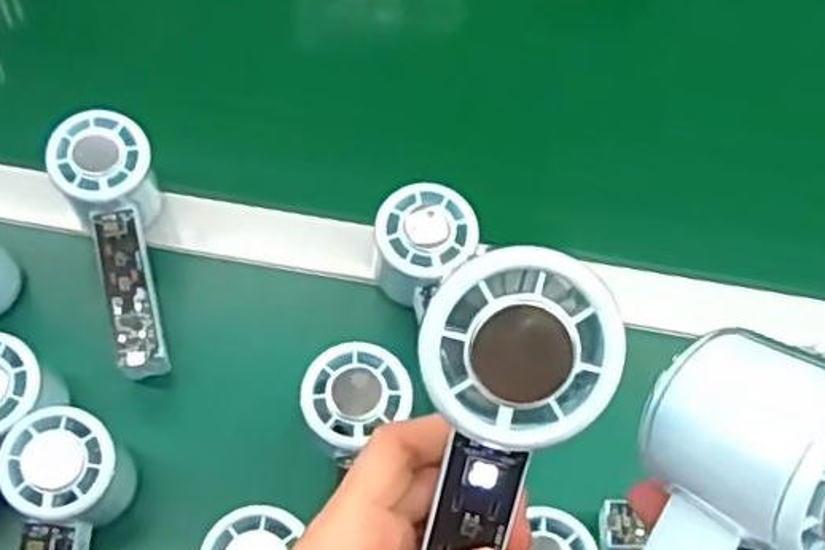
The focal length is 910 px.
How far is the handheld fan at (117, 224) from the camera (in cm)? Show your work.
Edge pixels: (88, 110), (143, 381)
True size ≈ 16.4 cm
Apparent size = √((143 − 88)² + (381 − 110)²) = 277 px
Distance from the camera = focal length × true size / apparent size = 910 × 16.4 / 277 = 53.9 cm
